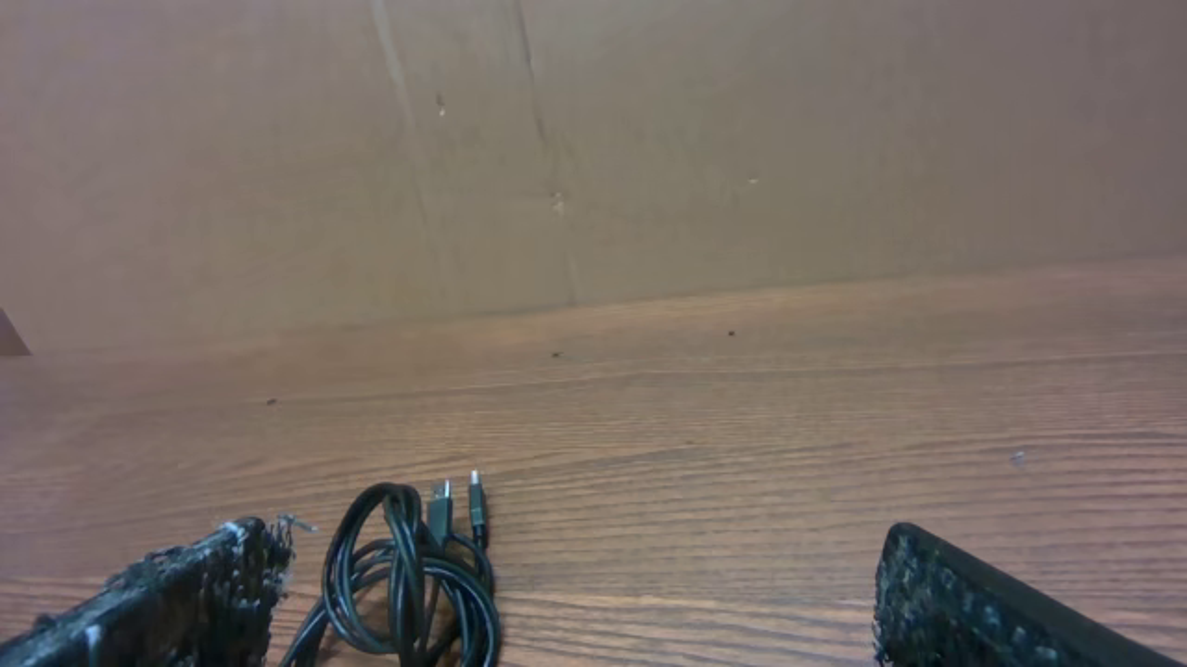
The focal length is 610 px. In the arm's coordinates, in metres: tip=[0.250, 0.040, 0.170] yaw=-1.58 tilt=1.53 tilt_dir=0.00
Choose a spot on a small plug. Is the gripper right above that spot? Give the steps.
Small plug: at (475, 480)
Going straight down, the gripper lands: below the image
Error right in the image ≈ -0.106 m
Error up in the image ≈ 0.234 m
Image right, in the arm's axes = (cos(yaw), sin(yaw)) = (cos(-1.58), sin(-1.58)) = (-0.009, -1.000)
Image up, in the arm's axes = (-sin(yaw), cos(yaw)) = (1.000, -0.009)
Move = error right · image right + error up · image up = -0.106 · (-0.009, -1.000) + 0.234 · (1.000, -0.009) = (0.235, 0.104) m
Target = tip + move = (0.250, 0.040) + (0.235, 0.104) = (0.485, 0.144) m
Length of the move = √(0.235² + 0.104²) = 0.257 m
Lined up (within 0.02 m)? 0.257 ≥ 0.02, so no
